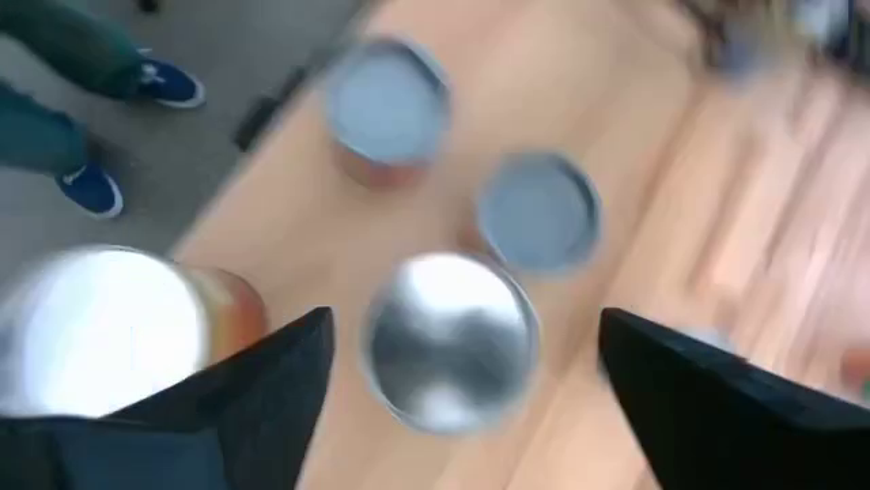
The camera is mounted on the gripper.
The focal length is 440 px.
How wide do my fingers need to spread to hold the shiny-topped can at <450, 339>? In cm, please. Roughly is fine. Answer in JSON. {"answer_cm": 7}
